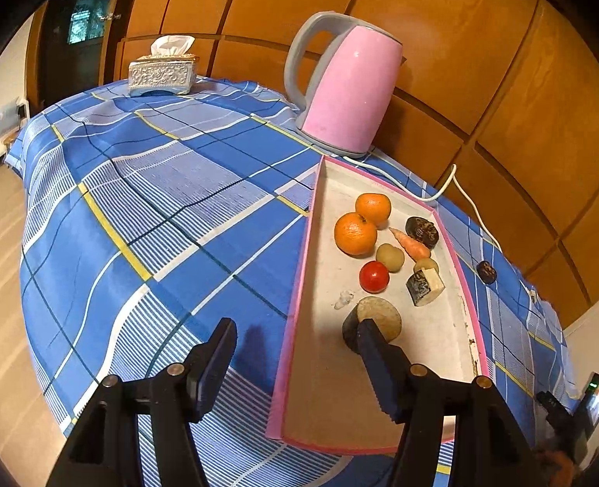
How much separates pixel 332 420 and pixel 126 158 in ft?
1.078

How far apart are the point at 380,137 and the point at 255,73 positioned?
1.331 ft

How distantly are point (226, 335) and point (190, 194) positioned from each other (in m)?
0.163

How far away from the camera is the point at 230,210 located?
0.214 metres

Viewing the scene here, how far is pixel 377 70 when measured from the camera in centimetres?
28.5

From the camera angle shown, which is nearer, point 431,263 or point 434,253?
point 431,263

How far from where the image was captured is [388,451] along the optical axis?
0.088 meters

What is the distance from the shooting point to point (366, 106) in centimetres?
33.0

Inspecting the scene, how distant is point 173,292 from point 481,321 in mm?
358

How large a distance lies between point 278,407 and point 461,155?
587 mm

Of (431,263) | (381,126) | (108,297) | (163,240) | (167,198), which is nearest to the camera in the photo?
(108,297)

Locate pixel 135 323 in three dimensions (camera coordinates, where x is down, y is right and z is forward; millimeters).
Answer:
(51, -108, 123)

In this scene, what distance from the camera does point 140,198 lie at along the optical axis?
189 millimetres

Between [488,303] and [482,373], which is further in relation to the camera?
[488,303]

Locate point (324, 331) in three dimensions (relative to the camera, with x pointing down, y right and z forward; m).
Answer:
(0.061, 0.018, 0.159)

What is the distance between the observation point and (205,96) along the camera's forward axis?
448 mm

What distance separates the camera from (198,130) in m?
0.321

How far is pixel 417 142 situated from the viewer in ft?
1.540

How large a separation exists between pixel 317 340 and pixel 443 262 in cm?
20.6

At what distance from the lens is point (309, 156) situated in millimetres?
348

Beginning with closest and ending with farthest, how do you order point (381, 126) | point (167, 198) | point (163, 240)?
point (163, 240), point (167, 198), point (381, 126)

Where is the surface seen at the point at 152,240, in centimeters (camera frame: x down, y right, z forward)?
(-0.4, -11.6, 16.3)
